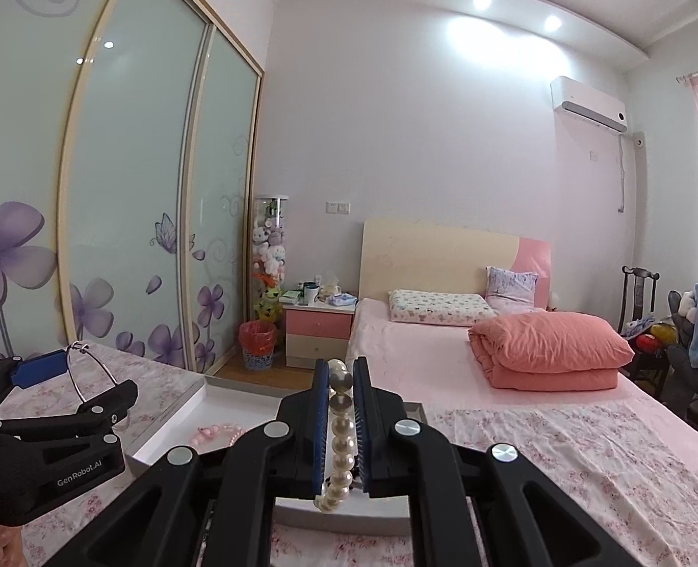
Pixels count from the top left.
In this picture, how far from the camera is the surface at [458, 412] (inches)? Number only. 17.1
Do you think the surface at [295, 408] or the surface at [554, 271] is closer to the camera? surface at [295, 408]
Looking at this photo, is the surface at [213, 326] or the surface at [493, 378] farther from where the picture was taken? surface at [213, 326]
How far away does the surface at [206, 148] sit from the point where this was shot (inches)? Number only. 61.6
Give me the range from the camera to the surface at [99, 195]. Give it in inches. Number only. 34.3
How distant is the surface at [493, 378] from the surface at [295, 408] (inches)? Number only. 48.0
